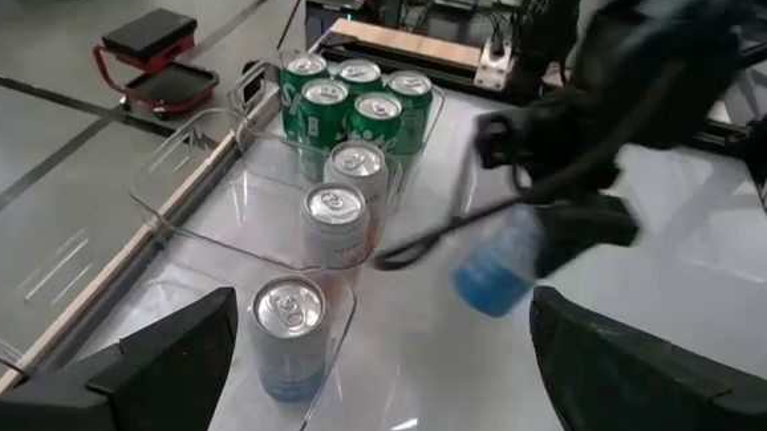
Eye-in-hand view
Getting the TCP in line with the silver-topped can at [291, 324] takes 5.1cm to the left and 11.5cm down.
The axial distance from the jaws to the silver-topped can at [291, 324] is 18.0cm.
